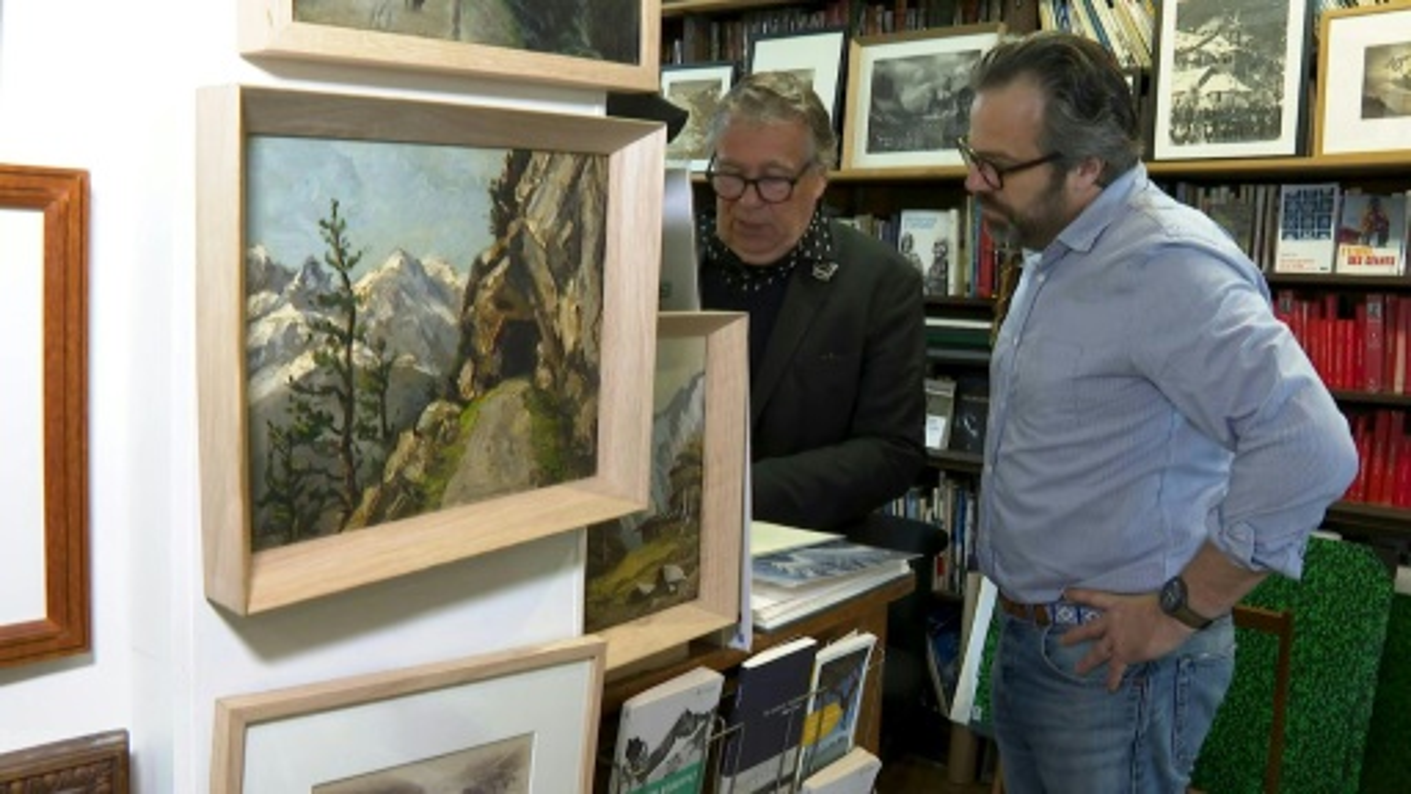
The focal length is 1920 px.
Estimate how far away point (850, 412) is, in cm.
302.4
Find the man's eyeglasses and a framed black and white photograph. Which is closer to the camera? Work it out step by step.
Man's eyeglasses: at (761, 186), depth ≈ 297.4 cm
Framed black and white photograph: at (910, 95), depth ≈ 426.4 cm
Compare the depths: 297.4 < 426.4
Closer: man's eyeglasses
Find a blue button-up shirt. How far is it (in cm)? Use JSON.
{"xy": [1147, 409], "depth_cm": 241.6}
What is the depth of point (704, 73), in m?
4.663
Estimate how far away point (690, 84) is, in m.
4.691
